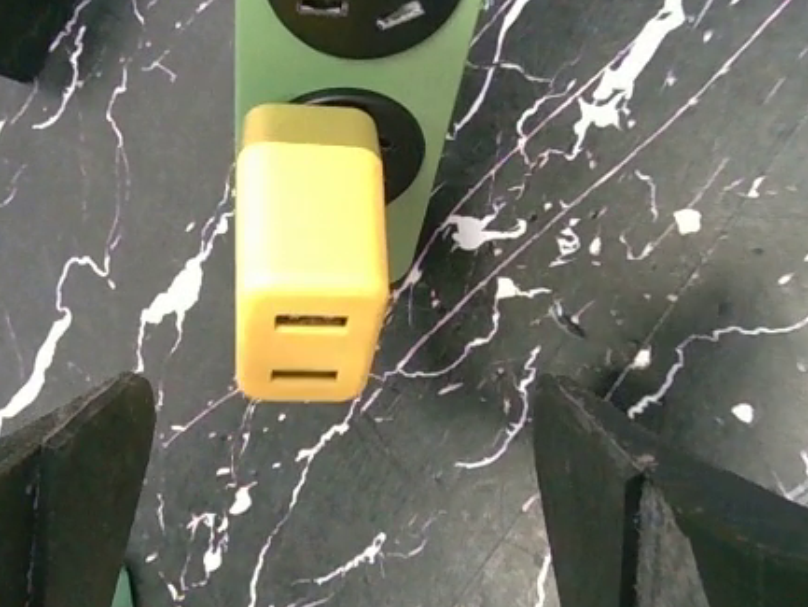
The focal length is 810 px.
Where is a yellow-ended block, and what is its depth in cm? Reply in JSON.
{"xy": [310, 170], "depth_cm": 14.5}
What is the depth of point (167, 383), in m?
0.263
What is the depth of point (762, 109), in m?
0.196
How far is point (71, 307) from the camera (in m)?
0.279
